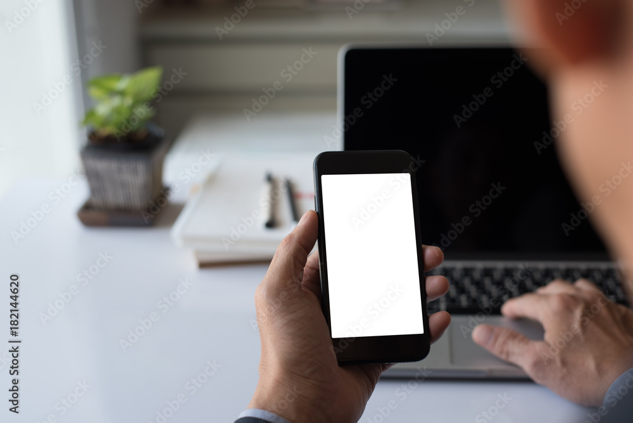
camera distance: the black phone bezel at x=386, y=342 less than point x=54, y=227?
yes

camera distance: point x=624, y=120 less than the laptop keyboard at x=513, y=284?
yes

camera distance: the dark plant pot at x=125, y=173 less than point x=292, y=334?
no

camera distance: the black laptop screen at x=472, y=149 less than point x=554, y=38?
no

